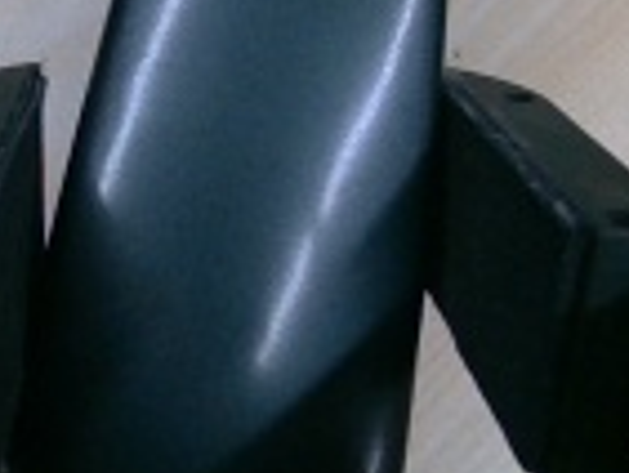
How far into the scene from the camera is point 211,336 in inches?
3.66

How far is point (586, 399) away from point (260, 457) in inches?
1.16

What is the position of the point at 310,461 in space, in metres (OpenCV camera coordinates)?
(-0.001, 0.021, 0.094)

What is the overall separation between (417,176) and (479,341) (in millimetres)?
17

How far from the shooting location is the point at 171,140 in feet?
0.308

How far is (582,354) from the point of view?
0.083 meters

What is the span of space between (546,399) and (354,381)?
0.74 inches

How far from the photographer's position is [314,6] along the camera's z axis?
0.097m

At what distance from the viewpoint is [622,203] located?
0.084 meters

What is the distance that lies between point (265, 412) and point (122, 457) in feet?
0.046

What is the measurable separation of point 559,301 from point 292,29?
0.036 metres

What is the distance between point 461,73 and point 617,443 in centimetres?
4.2

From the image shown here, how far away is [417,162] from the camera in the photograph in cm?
10.0

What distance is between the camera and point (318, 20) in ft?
0.317

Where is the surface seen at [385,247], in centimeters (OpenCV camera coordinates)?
(0.7, 0.1, 9.8)

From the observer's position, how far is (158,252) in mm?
93

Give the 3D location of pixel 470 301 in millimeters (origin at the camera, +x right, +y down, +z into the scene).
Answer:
(15, 6, 98)

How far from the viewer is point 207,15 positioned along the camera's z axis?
0.095 metres
